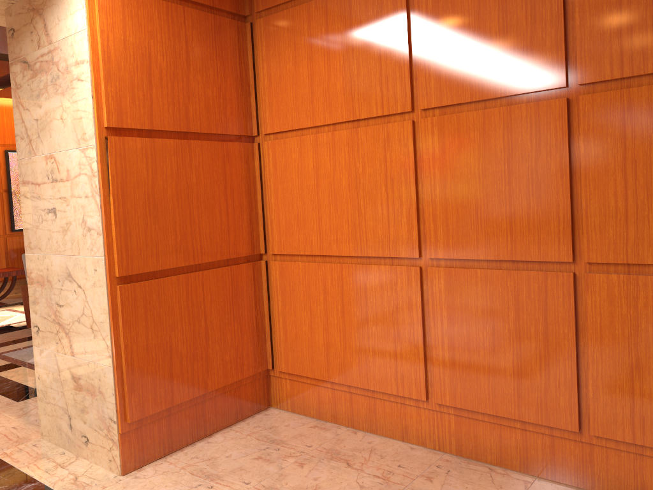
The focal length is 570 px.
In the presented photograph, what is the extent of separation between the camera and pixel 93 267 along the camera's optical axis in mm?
3090

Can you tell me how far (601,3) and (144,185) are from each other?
2.43 m

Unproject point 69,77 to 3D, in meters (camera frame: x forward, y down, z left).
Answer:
(3.10, -0.79, 1.41)

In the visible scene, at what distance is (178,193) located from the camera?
3338mm

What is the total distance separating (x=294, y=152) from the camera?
3.60m

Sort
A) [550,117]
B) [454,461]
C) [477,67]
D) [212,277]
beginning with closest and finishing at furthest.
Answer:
1. [550,117]
2. [477,67]
3. [454,461]
4. [212,277]

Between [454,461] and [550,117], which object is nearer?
[550,117]

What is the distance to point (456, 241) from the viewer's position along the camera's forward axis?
295 cm

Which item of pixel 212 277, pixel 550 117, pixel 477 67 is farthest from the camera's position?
pixel 212 277

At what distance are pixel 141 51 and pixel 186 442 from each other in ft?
7.54

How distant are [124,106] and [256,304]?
154 cm

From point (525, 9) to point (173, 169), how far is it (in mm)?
2064

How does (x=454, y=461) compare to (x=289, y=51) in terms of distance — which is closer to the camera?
(x=454, y=461)

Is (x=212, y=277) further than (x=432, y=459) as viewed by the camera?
Yes

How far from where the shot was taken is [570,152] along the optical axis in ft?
8.49

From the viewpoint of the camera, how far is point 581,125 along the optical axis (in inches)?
99.6

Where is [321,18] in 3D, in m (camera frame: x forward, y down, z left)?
(3.39, -1.22, 0.03)

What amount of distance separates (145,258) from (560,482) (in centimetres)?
243

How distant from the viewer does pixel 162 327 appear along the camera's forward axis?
324cm

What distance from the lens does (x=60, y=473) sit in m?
3.15

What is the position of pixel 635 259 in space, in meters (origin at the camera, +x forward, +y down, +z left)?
(2.44, 0.16, -1.33)

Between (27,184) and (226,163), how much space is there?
4.04 feet

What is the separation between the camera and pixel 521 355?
278 centimetres
